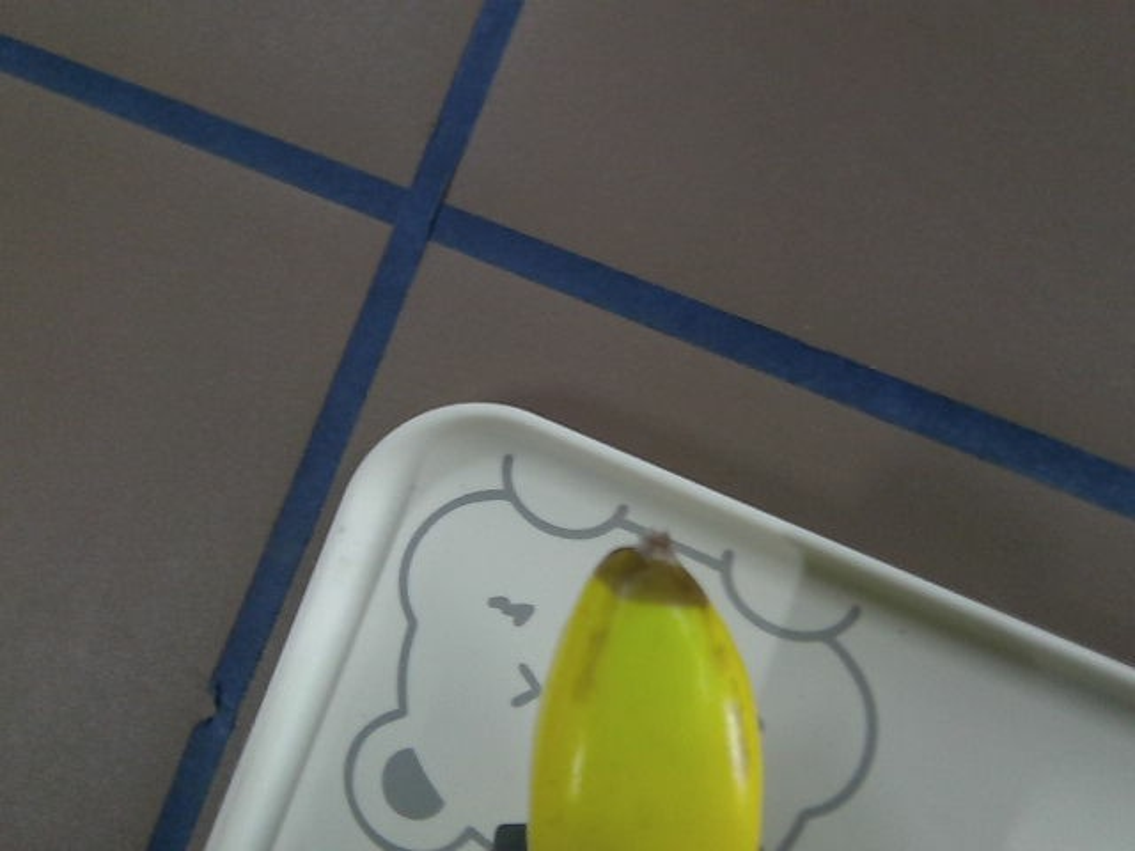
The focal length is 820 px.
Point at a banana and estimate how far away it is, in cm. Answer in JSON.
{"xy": [648, 736], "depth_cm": 12.1}
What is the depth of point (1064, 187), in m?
0.18
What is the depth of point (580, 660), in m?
0.13
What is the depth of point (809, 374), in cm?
18.6
